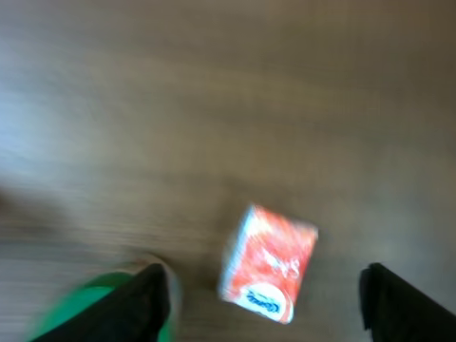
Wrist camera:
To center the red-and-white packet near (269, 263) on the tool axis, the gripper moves 0.1 centimeters to the right and 7.6 centimeters down.
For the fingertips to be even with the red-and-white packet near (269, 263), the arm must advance 9.0 centimeters.
